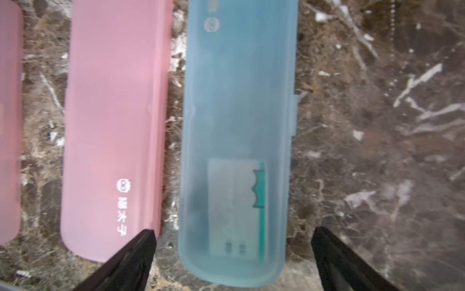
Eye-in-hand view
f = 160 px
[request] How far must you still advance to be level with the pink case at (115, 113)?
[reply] 2.1 in.
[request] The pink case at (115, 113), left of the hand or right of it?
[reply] Left.
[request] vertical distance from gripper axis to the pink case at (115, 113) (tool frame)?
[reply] 2.1 in up.
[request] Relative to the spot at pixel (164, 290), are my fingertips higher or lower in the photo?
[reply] Higher.
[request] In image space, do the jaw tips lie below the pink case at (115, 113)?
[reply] Yes.
